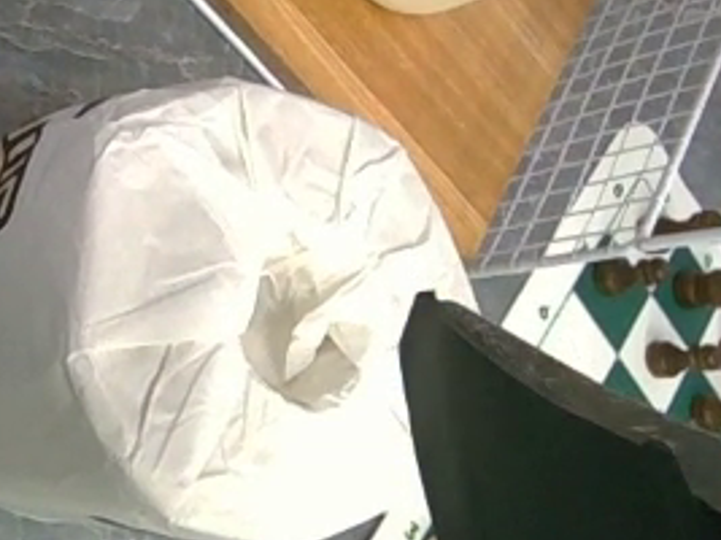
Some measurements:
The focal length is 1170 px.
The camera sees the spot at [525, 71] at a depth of 0.473 m.
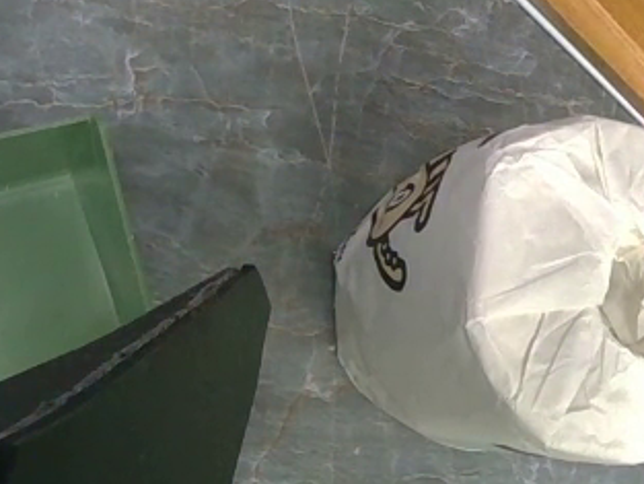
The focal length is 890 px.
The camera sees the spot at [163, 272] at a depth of 0.310 m.
